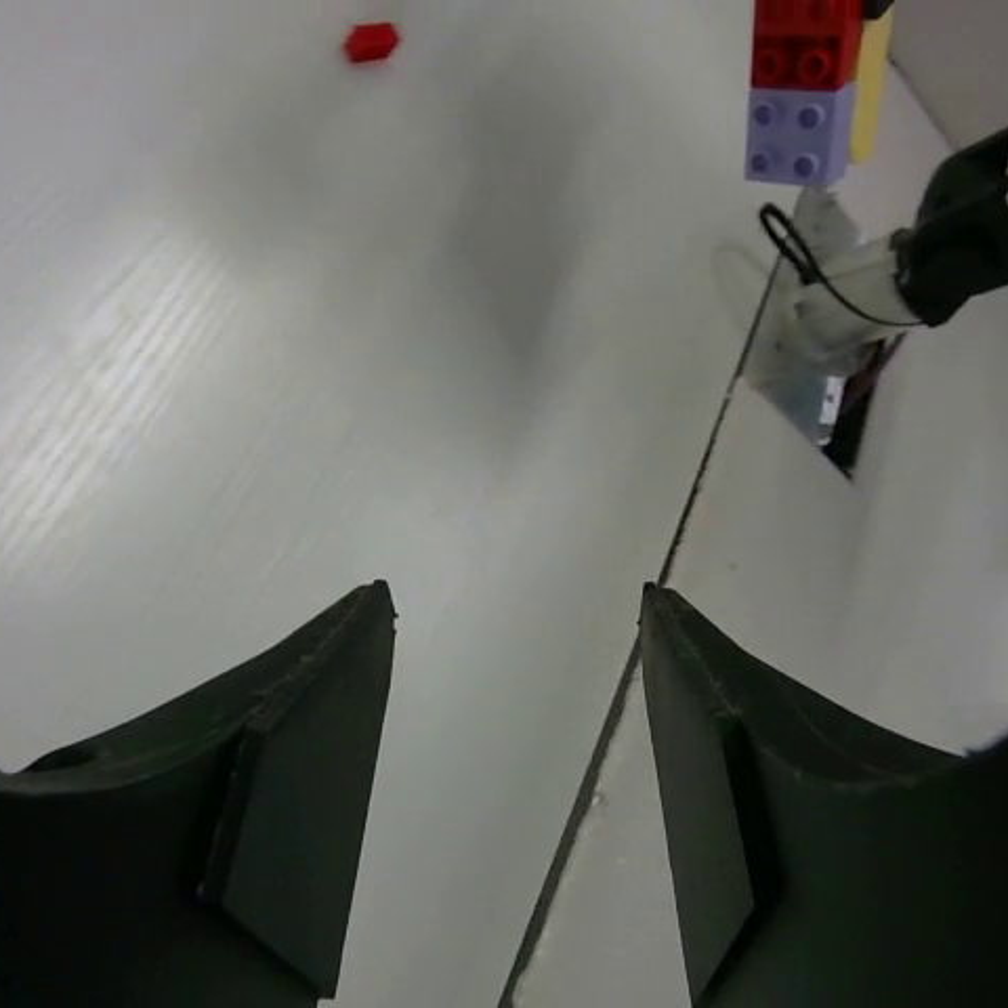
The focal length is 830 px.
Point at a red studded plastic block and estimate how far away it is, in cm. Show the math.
Location: (805, 40)
Edge pixels: (754, 45), (859, 45)
Size in the image = 859 - 754 = 105 px
Physical size: about 3.2 cm
Depth = focal length * physical size / size in the image = 830 * 3.2 / 105 = 25.3 cm
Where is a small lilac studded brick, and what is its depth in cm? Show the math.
Location: (796, 127)
Edge pixels: (748, 135), (849, 135)
Size in the image = 849 - 748 = 101 px
Physical size: about 3.2 cm
Depth = focal length * physical size / size in the image = 830 * 3.2 / 101 = 26.3 cm
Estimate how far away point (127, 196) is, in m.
0.333
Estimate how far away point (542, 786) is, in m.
0.407
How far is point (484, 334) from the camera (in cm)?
43.1
